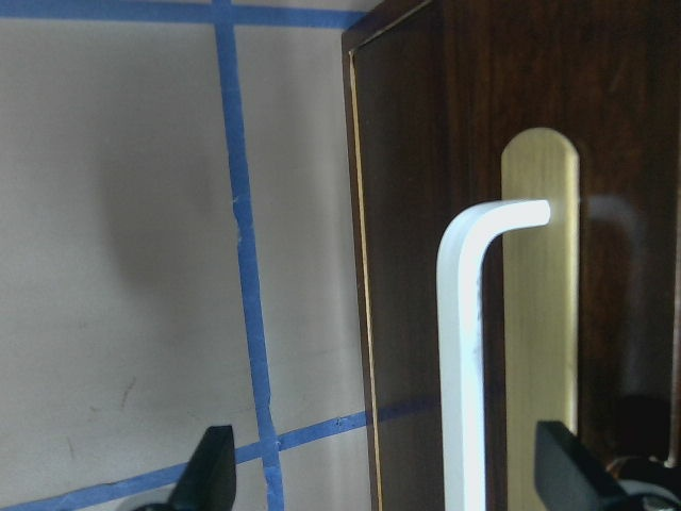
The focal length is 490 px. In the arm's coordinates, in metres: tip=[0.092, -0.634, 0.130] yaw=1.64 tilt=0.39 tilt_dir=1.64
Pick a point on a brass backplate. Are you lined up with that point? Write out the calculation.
Brass backplate: pixel (541, 320)
Where the gripper would land: (277, 334)
Error right in the picture ≈ 0.045 m
Error up in the picture ≈ 0.038 m
Picture right, in the arm's axes = (cos(yaw), sin(yaw)) = (cos(1.64), sin(1.64)) = (-0.069, 0.998)
Picture up, in the arm's axes = (-sin(yaw), cos(yaw)) = (-0.998, -0.069)
Move = error right · picture right + error up · picture up = 0.045 · (-0.069, 0.998) + 0.038 · (-0.998, -0.069) = (-0.041, 0.042) m
New position = tip + move = (0.092, -0.634) + (-0.041, 0.042) = (0.051, -0.592) m
Distance to move = √((-0.041)² + 0.042²) = 0.059 m
Lined up (within 0.02 m)? 0.059 ≥ 0.02, so no
